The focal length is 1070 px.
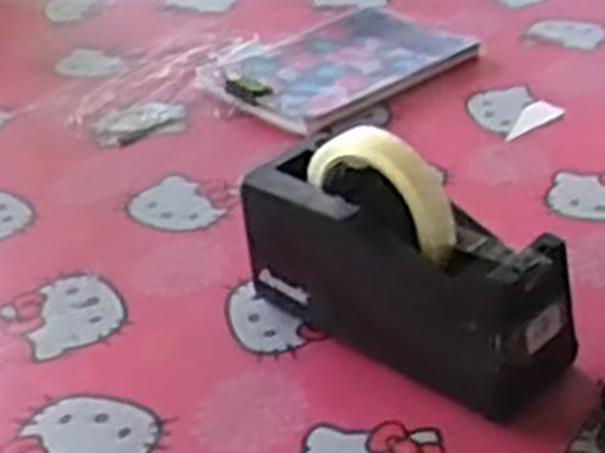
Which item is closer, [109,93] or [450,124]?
[450,124]

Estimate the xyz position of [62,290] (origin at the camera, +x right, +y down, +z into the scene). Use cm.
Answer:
(-15.8, 4.3, 72.6)

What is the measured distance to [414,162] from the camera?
23.07 inches

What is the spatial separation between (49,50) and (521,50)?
45.7 centimetres

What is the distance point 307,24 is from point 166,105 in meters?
0.22

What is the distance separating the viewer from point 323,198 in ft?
2.02

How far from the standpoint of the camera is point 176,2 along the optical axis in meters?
1.17

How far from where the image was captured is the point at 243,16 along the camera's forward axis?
1.13 metres

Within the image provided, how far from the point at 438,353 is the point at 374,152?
11.8 cm

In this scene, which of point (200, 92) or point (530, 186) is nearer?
point (530, 186)

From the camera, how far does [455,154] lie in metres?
0.84

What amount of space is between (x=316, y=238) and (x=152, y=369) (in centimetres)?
12.8

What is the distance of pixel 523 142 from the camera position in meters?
0.84

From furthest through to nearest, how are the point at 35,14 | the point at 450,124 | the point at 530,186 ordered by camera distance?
the point at 35,14
the point at 450,124
the point at 530,186

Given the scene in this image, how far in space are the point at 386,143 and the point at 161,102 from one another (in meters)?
0.40

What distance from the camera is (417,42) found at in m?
0.99

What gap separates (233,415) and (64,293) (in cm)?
17.6

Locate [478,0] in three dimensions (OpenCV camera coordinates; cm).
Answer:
(17.9, -23.0, 108.6)

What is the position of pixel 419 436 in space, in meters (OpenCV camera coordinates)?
(0.064, 0.115, 0.577)

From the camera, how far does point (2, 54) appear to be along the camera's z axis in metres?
1.07

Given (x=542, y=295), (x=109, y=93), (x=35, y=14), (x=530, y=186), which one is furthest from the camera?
(x=35, y=14)

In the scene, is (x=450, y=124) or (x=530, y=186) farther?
(x=450, y=124)

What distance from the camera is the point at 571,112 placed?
0.87 m
